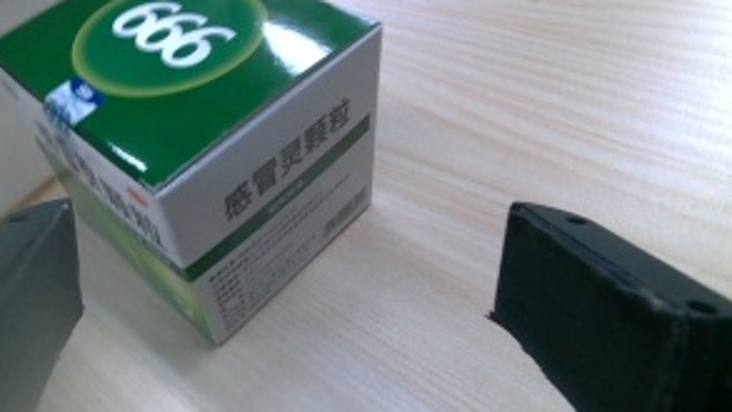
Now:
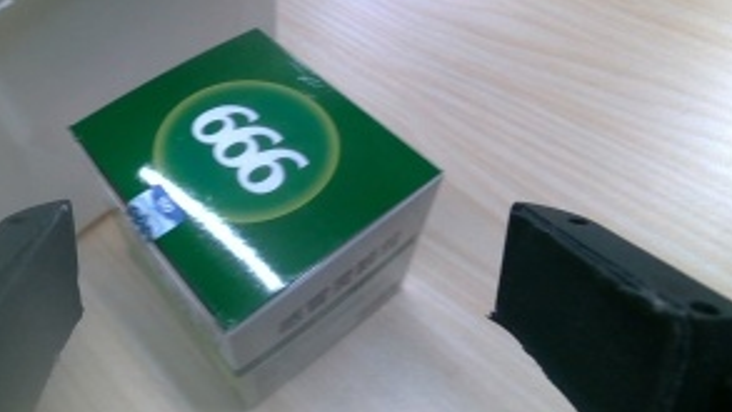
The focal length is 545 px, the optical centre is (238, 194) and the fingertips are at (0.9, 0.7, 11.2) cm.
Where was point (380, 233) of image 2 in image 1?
[325, 89]
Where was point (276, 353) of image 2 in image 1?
[230, 252]
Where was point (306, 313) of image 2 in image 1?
[255, 194]
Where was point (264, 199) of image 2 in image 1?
[190, 70]
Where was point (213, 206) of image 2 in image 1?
[135, 84]
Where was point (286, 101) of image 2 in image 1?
out of view
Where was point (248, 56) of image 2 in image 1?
out of view
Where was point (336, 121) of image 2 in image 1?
out of view
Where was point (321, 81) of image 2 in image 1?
out of view
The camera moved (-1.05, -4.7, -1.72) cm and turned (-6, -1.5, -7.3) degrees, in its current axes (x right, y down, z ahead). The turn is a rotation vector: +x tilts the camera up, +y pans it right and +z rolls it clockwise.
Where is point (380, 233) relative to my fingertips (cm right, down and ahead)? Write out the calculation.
Match in image 1: (325, 89)
Lens distortion: small
Corrected for the turn = (325, 89) rotated by (6, 1.5, 7.3) degrees = (359, 41)
Disparity in y = 41 - 233 = -192 px
Pixels from centre = 41 - 194 = -153 px
Depth = (focal length * move down - pixels from centre * move ahead) / disparity = (545 * (-4.7) - (-153) * (-1.72)) / (-192) = (-2561.5 - 263.16) / (-192) = -2824.66 / (-192) = 14.7 cm
Right of the camera = (x - centre x) * depth / focal length = (380 - 238) * 14.7 / 545 = 3.8 cm
Down from the camera = (y - centre y) * depth / focal length = (233 - 194) * 14.7 / 545 = 1.1 cm
Offset = (right, down, depth) - fingertips = (3.8, 1.1, 14.7) - (0.9, 0.7, 11.2) = (2.9, 0.4, 3.5) cm
Between the fingers? no
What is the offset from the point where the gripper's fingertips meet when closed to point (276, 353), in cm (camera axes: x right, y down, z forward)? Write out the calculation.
Match in image 1: (230, 252)
Lens distortion: small
Corrected for the turn = (230, 252) rotated by (6, 1.5, 7.3) degrees = (241, 194)
Disparity in y = 194 - 353 = -159 px
Pixels from centre = 194 - 194 = 0 px
Depth = (focal length * move down - pixels from centre * move ahead) / disparity = (545 * (-4.7) - 0 * (-1.72)) / (-159) = (-2561.5 - 0) / (-159) = -2561.5 / (-159) = 16.1 cm
Right of the camera = (x - centre x) * depth / focal length = (276 - 238) * 16.1 / 545 = 1.1 cm
Down from the camera = (y - centre y) * depth / focal length = (353 - 194) * 16.1 / 545 = 4.7 cm
Offset = (right, down, depth) - fingertips = (1.1, 4.7, 16.1) - (0.9, 0.7, 11.2) = (0.2, 4.0, 4.9) cm
Between the fingers? no
